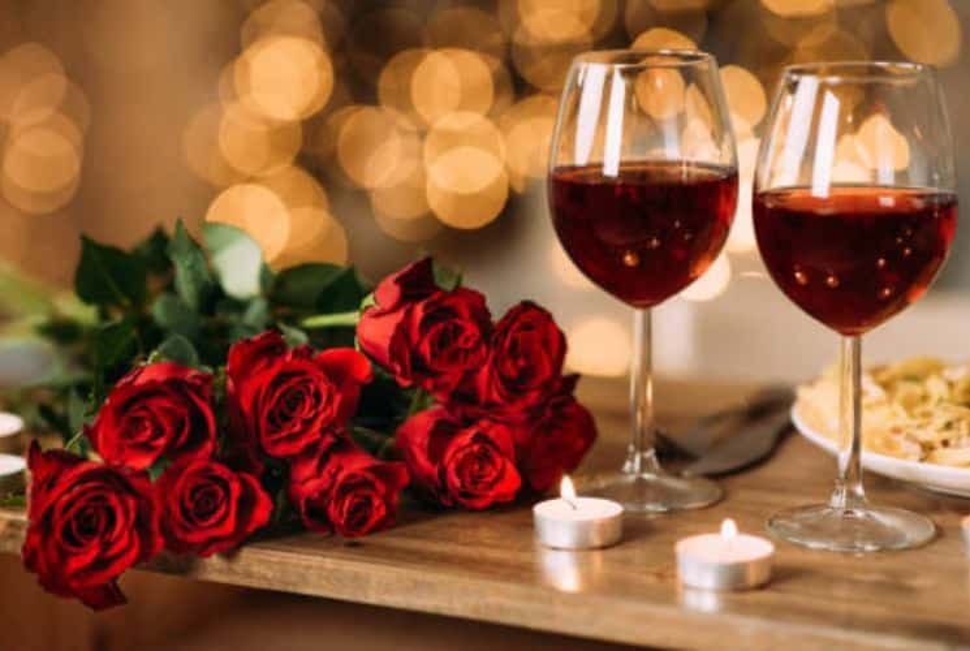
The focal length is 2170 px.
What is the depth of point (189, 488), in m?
0.897
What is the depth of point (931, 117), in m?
0.905
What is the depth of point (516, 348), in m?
0.967
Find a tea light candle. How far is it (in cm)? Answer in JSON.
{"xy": [724, 560], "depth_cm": 84.7}
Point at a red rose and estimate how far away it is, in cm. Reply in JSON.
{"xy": [87, 526], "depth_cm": 89.1}
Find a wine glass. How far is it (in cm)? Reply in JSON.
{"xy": [856, 242], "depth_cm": 89.7}
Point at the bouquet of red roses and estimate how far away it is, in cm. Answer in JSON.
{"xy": [281, 408], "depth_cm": 92.0}
